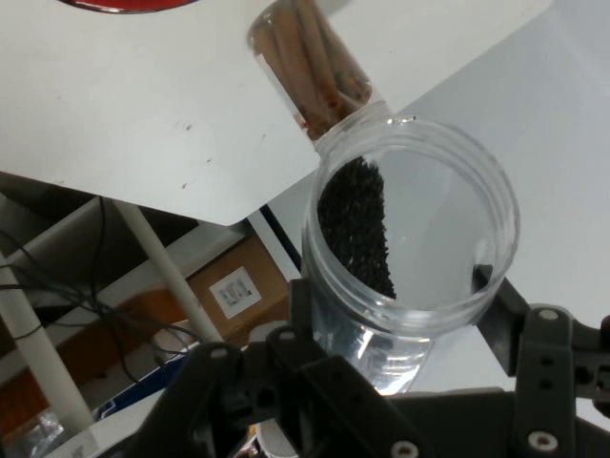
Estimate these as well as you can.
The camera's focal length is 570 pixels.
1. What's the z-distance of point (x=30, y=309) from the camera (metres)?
about 0.806 metres
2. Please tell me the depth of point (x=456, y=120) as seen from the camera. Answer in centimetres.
about 112.5 centimetres
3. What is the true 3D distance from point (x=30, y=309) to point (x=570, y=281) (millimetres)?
about 905 millimetres
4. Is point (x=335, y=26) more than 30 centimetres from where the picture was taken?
yes
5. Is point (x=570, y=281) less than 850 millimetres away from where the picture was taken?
no
